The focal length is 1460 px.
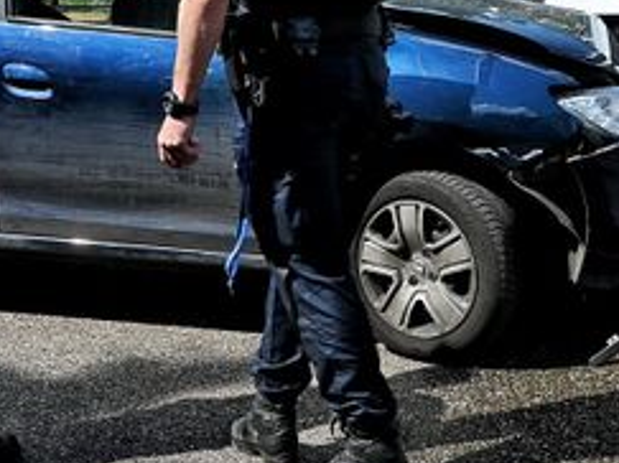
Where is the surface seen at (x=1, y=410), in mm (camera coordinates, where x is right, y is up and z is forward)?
(-896, -524, 4610)

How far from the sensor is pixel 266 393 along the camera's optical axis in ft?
12.6

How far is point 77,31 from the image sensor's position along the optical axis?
506cm

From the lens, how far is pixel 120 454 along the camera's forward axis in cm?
415

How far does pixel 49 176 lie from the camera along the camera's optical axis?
511 cm

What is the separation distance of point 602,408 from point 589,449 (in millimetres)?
332

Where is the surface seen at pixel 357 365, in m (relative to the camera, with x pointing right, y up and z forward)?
(0.12, -0.32, 3.55)

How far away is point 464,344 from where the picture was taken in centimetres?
457

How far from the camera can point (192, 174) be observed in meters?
4.90

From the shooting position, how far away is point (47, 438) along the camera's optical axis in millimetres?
4318

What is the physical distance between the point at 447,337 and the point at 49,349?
4.69 ft

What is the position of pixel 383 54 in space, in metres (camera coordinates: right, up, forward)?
(0.18, 0.44, 3.63)

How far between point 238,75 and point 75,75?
5.11 feet

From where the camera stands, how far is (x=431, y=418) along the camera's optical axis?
13.9 feet

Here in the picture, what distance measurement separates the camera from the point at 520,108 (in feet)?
14.6
